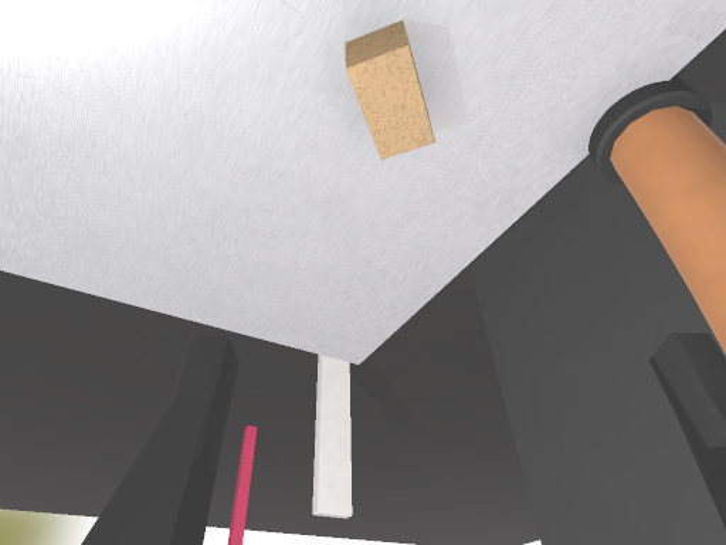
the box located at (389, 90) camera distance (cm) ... 31.1
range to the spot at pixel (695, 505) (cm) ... 51.7
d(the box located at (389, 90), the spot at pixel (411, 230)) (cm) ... 18.5
